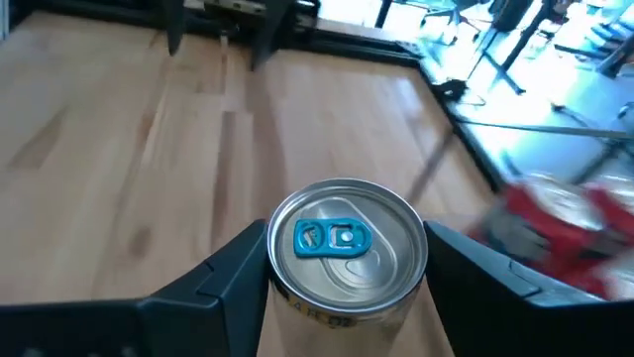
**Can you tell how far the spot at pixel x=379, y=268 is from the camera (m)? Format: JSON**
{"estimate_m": 0.095}

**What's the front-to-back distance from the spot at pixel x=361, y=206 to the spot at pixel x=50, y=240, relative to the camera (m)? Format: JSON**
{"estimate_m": 0.192}

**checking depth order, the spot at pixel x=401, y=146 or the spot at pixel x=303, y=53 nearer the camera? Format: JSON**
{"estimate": "spot at pixel x=401, y=146"}

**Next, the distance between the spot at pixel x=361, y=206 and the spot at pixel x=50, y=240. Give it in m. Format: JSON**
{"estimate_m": 0.337}

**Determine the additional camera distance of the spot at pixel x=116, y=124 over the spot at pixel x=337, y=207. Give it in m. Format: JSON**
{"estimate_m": 0.307}

